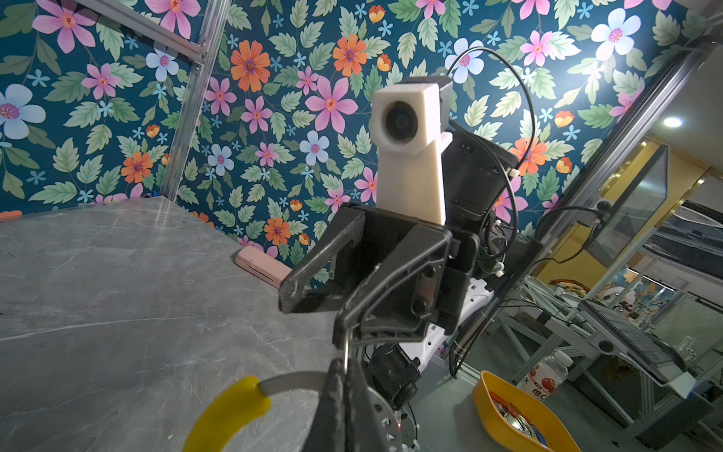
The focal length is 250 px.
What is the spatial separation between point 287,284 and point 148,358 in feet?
1.366

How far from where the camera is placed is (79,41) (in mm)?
467

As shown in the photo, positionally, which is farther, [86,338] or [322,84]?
[322,84]

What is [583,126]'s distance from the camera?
59.4cm

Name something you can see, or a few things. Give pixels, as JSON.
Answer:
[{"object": "keyring", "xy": [289, 381]}]

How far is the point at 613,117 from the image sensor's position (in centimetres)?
58.0

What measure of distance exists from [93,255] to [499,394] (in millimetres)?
1028

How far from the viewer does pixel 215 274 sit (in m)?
0.611

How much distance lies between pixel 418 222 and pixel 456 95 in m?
0.592

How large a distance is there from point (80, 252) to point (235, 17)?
0.639m

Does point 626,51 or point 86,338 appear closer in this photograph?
point 86,338

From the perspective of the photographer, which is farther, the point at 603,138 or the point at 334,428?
the point at 603,138

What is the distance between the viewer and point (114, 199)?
0.677 metres

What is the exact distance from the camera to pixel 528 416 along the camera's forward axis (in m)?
0.710

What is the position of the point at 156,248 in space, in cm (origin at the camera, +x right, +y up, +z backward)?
(-44.1, -4.2, -58.8)

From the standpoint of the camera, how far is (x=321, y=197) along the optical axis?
2.486 ft

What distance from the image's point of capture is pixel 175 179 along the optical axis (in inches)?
31.71

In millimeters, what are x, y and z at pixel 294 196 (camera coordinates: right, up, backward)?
(-160, 93, -770)
